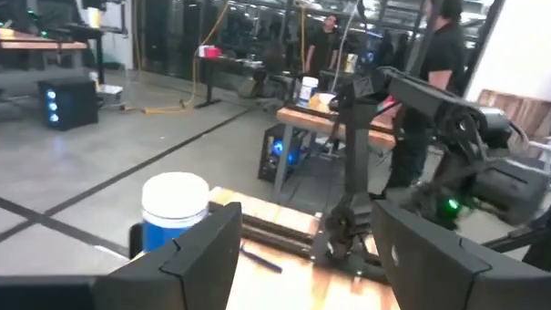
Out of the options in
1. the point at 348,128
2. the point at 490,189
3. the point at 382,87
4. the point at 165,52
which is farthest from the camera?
the point at 165,52

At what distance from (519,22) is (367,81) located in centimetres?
440.1

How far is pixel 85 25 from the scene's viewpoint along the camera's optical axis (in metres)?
3.758

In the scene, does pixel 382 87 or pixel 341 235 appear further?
pixel 341 235

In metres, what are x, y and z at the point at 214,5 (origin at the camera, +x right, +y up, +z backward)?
(-0.980, 2.395, -4.765)

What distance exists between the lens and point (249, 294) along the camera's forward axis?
0.584 m

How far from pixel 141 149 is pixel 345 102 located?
2.964 meters

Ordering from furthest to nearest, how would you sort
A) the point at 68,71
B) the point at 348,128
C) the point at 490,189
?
1. the point at 68,71
2. the point at 348,128
3. the point at 490,189

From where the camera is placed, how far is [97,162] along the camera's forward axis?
2.745 m

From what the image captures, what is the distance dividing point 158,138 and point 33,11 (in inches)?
76.40

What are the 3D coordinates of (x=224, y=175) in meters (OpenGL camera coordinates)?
(-0.492, -0.199, -2.871)

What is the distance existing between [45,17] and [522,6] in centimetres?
565.7

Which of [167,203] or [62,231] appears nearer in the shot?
[167,203]

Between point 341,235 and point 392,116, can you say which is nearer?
point 341,235

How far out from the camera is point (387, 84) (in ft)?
1.781

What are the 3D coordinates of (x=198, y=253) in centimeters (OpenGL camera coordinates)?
(-1.7, -2.2, -6.7)

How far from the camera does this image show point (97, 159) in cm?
279.8

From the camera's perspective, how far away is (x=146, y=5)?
5.117m

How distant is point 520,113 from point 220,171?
406.7cm

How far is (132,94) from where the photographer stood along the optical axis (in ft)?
15.692

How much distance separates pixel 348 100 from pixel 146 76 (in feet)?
19.593

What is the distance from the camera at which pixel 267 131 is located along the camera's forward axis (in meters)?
2.755

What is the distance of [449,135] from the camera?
427 millimetres
